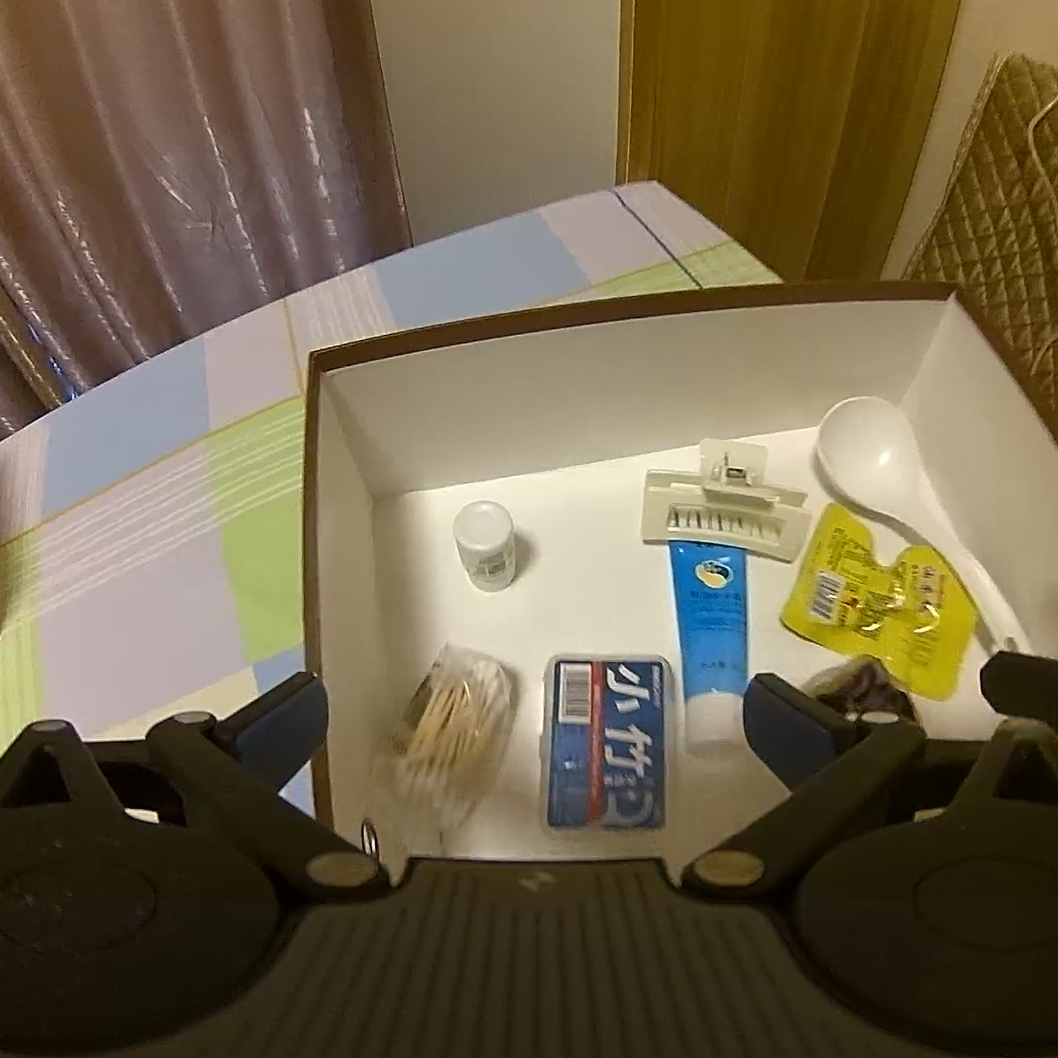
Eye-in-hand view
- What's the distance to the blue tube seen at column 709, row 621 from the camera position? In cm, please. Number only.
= 30.7
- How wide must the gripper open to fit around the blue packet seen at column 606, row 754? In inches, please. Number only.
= 2.0
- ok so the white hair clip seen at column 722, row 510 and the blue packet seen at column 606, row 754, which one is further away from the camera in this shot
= white hair clip
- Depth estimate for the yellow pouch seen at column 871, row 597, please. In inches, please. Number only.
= 12.3
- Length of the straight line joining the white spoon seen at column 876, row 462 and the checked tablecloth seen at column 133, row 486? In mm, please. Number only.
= 475
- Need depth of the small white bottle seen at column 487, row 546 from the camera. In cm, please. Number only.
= 30.1
